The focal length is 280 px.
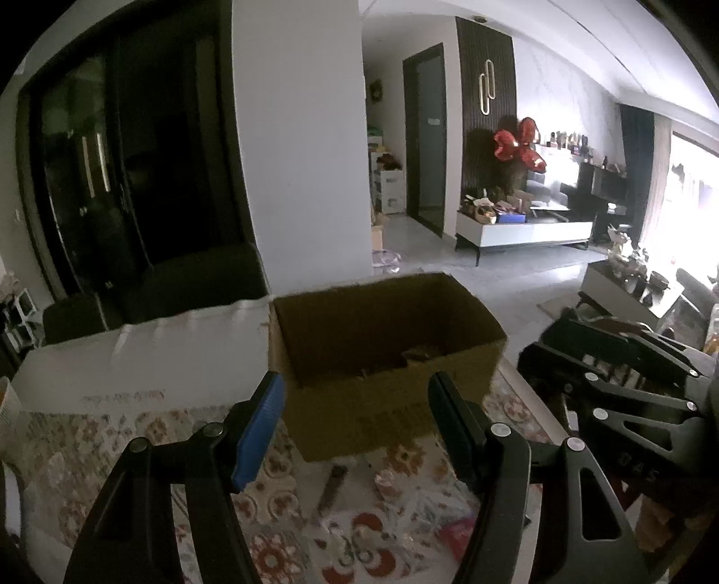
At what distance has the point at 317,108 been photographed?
101.0cm

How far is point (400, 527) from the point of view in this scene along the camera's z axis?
226 mm

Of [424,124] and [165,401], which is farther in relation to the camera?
[424,124]

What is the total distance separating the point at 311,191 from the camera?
4.045 ft

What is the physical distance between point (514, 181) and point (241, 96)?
2.347 m

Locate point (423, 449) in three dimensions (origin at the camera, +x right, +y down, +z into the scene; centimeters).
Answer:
(8.5, 18.2, 30.8)

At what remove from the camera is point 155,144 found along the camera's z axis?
958mm

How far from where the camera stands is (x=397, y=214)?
11.491ft

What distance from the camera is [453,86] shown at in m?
1.751

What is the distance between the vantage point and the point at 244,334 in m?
0.515

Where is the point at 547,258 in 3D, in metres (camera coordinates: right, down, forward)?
(2.009, -0.502, 2.385)

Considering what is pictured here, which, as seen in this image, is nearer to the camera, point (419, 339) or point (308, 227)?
point (419, 339)

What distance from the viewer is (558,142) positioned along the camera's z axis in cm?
199.3

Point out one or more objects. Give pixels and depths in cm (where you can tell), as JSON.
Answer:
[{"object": "dark bar", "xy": [333, 488], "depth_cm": 26.1}, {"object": "open cardboard box", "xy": [396, 404], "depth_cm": 25.3}, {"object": "patterned tablecloth", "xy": [113, 449]}]

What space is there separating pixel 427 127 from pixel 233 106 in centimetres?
241.0

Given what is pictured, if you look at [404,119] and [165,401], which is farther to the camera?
[404,119]

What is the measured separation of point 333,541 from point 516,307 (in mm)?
1946

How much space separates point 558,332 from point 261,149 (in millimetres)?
1273
